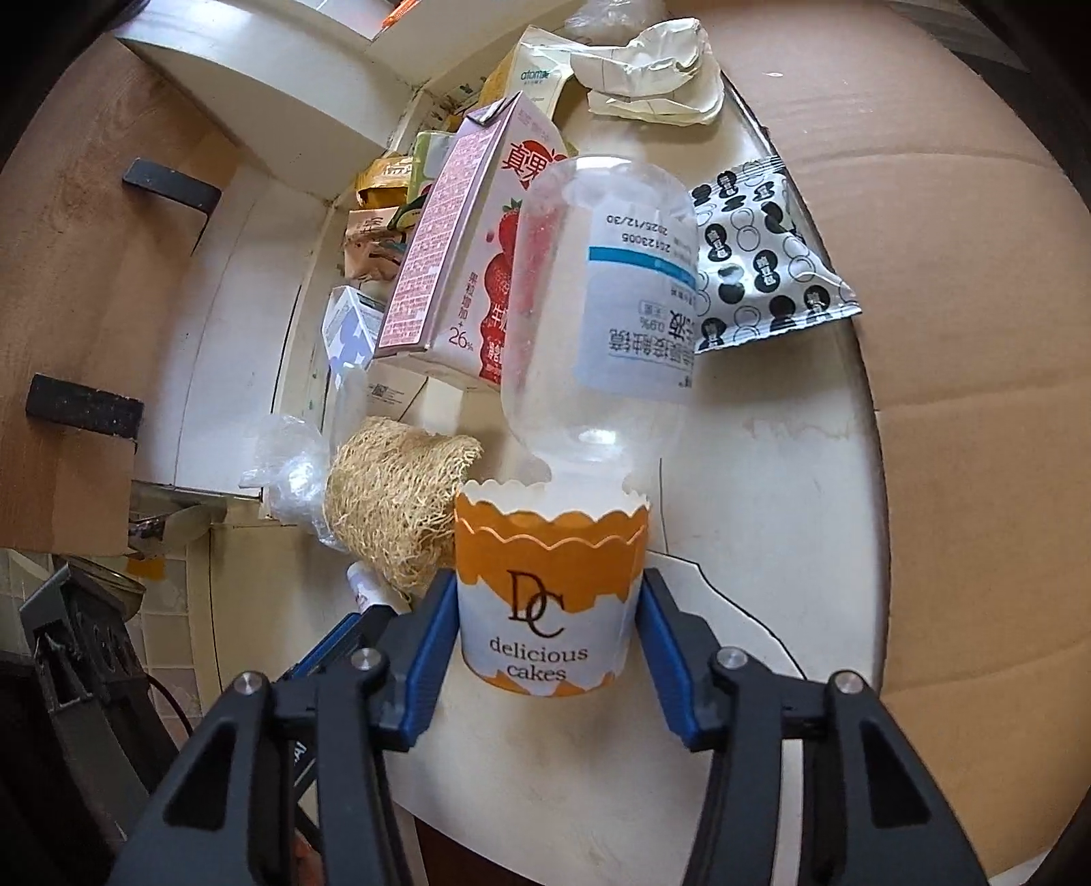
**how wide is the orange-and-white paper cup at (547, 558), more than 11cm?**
no

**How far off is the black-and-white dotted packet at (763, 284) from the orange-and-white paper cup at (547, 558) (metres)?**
0.10m

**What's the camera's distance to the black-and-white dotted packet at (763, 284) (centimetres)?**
10cm

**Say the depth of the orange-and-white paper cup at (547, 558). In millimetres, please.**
87mm

